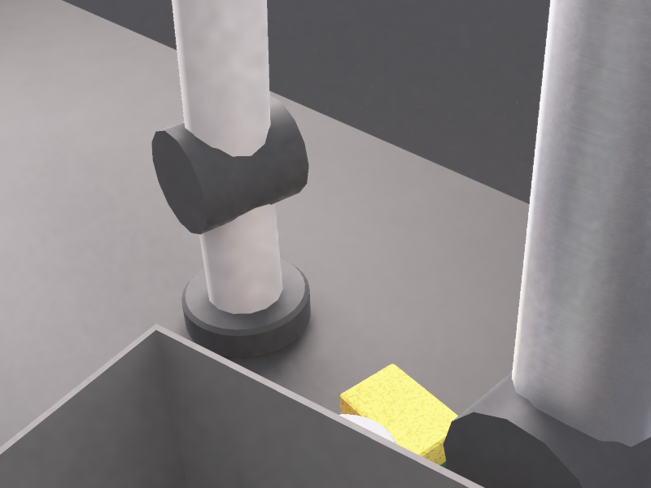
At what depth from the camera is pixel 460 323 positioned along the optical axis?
86.2 cm

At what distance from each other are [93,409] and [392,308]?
1.378 feet

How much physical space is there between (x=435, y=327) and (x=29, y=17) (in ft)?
3.370

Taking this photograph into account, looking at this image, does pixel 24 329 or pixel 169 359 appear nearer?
pixel 169 359

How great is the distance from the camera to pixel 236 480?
0.577 m

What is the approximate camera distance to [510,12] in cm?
336.2

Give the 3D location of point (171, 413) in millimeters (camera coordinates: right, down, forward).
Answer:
(-100, 110, 580)

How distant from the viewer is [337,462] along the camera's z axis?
49.5 cm

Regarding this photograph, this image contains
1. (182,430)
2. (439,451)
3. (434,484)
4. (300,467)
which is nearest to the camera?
(434,484)

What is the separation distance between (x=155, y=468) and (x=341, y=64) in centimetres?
259.1

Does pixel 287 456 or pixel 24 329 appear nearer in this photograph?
pixel 287 456

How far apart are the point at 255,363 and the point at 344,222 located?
0.239 m

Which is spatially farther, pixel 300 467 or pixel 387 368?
pixel 387 368

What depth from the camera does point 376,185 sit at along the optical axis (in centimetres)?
106.4

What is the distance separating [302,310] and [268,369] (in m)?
0.064

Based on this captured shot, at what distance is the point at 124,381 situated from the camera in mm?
530

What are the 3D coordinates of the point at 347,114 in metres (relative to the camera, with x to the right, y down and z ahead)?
(0.069, -0.400, 2.770)

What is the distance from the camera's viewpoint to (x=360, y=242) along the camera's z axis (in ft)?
3.194

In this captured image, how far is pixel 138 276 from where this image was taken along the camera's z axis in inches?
37.08

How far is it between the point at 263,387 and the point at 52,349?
0.421 meters

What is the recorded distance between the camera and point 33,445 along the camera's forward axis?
48.4 cm

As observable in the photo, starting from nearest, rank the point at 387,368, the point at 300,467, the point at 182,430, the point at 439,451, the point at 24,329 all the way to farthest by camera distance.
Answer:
the point at 300,467 → the point at 182,430 → the point at 439,451 → the point at 387,368 → the point at 24,329

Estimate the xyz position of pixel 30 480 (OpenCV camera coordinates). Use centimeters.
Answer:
(-16.1, 12.9, 49.0)
